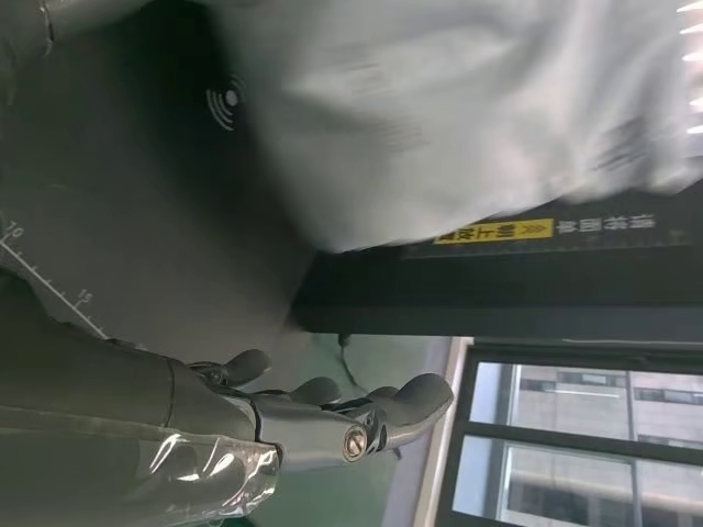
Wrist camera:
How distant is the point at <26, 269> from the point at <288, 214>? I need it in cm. Best guess: 22 cm.
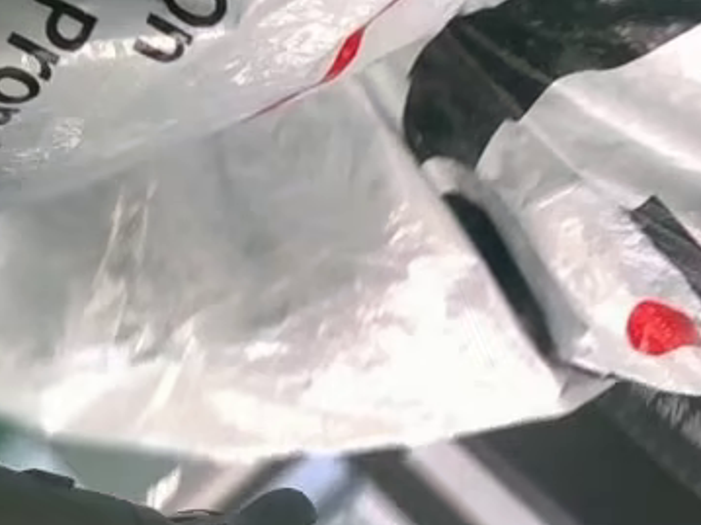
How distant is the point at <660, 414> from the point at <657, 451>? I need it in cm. Best guess: 2 cm.
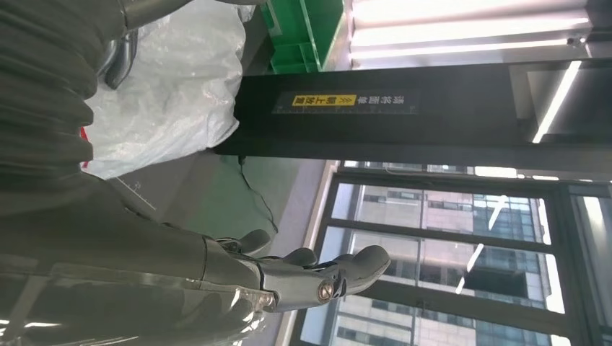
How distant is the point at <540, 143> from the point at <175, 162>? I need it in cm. Best guess: 42 cm.
